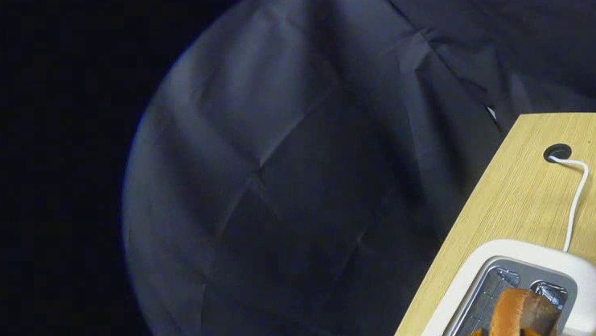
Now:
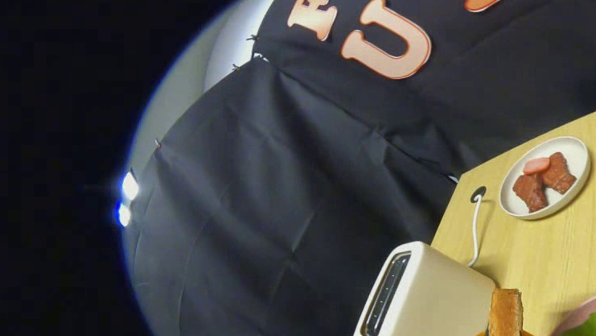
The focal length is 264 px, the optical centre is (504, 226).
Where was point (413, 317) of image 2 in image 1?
out of view
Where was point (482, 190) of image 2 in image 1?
[562, 149]
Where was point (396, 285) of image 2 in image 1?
out of view
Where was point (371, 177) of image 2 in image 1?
[393, 85]
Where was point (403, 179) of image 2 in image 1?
[432, 97]
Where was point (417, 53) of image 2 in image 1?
out of view
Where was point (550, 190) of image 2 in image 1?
out of view
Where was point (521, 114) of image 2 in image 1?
out of view
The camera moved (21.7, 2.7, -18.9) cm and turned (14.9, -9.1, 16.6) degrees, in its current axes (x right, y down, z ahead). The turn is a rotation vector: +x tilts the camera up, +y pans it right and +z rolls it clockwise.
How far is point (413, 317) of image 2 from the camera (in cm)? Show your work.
Match in image 1: out of view, so can't triangulate
Depth ≈ 28.4 cm
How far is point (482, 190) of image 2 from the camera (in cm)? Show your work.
Match in image 1: (562, 149)
Lens distortion: too large to triangulate
Depth ≈ 66.3 cm
